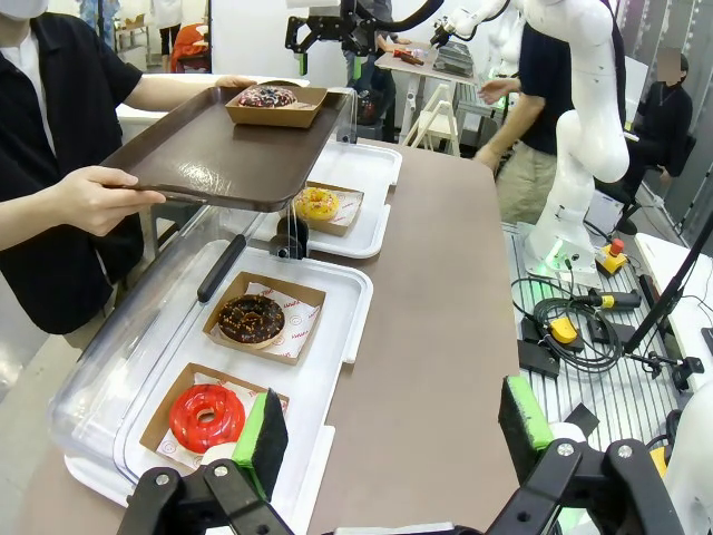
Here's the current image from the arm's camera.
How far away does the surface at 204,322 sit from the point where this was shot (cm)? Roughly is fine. about 56 cm
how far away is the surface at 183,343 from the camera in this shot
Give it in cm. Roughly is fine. about 53 cm
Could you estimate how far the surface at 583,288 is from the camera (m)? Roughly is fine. about 0.94 m
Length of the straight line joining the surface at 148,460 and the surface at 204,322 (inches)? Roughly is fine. about 9 in
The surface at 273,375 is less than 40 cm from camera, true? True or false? false
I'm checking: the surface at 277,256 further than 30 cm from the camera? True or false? true
